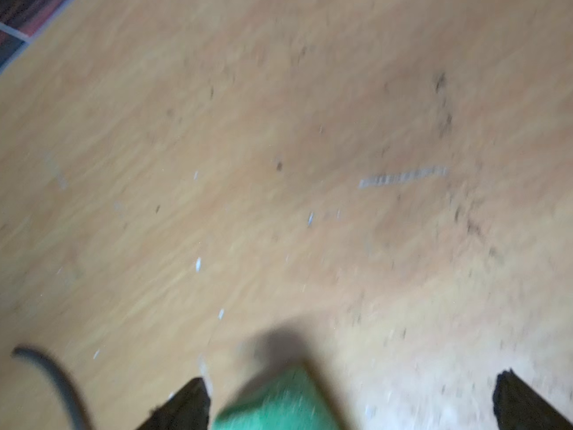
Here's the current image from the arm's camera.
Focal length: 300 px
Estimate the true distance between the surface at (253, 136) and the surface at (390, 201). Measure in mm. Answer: around 129 millimetres
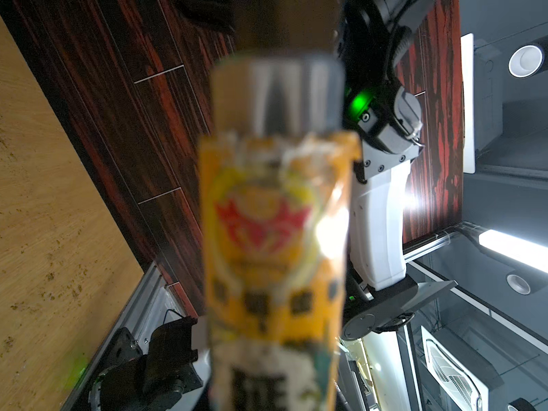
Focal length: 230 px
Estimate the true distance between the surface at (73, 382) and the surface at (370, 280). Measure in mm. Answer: around 401 millimetres
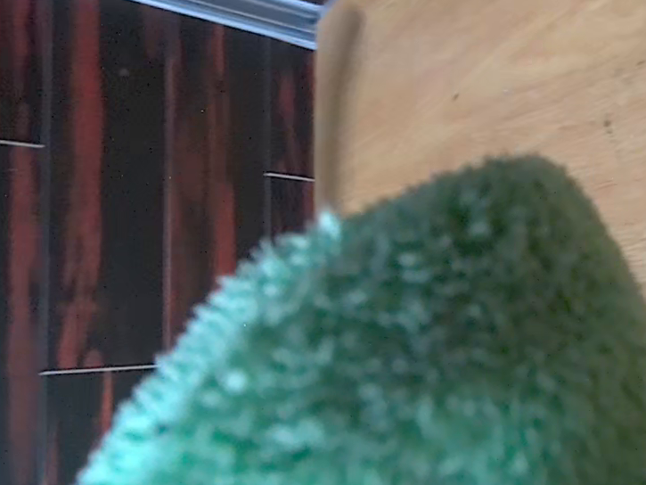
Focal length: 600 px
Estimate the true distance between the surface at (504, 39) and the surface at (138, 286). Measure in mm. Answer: around 553 millimetres
